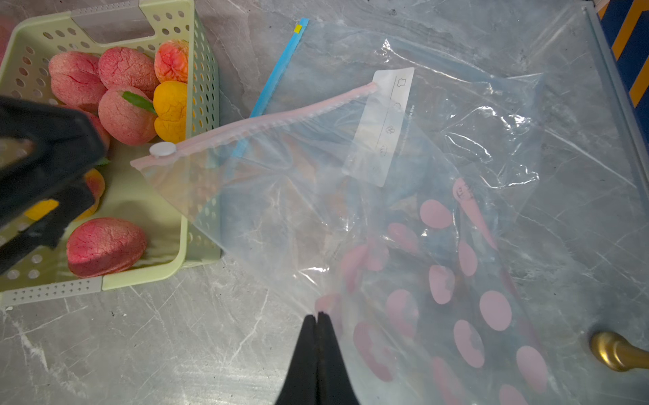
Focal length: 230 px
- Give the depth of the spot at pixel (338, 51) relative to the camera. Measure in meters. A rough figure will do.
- Approximately 0.33 meters.
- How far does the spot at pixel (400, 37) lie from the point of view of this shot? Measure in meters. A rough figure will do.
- Approximately 0.34 meters.
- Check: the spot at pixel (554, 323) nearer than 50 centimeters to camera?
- Yes.
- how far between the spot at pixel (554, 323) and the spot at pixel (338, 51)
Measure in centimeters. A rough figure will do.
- Approximately 39 centimeters.
